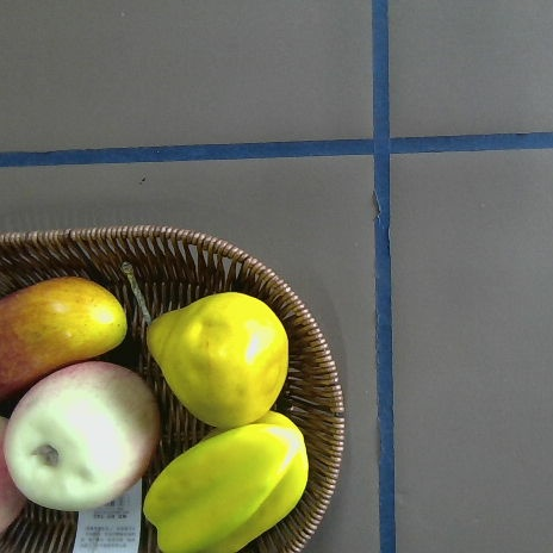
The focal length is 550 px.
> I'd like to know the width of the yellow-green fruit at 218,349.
6.6 cm
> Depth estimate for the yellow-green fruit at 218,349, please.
28.3 cm
